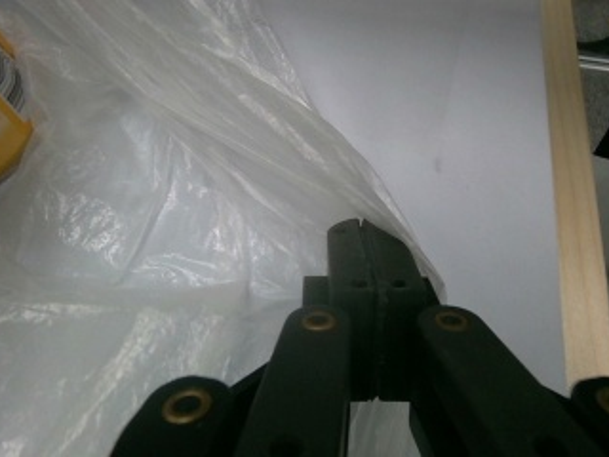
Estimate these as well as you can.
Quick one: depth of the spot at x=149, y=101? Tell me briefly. 12.3 centimeters from the camera.
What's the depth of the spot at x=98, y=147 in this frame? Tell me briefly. 13.1 centimeters from the camera.
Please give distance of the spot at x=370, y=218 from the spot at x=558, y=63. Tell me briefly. It's about 11.7 centimeters.
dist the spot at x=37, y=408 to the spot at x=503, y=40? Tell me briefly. Looks like 19.3 centimeters.
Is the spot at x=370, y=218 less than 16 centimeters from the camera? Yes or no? yes
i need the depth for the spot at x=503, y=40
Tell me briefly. Close to 15.9 centimeters.
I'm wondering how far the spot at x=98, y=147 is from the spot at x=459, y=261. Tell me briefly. Looks like 11.5 centimeters.
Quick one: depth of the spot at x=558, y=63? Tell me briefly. The camera is 15.5 centimeters from the spot at x=558, y=63.
